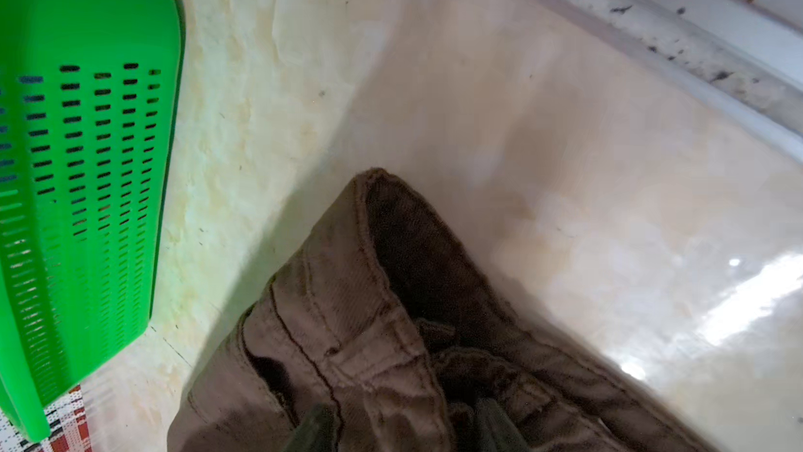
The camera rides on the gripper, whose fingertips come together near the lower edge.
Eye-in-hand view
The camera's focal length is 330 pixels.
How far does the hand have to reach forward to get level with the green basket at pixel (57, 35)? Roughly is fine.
8 centimeters
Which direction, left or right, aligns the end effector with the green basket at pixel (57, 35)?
left
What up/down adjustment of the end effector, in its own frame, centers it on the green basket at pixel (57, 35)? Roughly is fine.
up: 10 centimeters
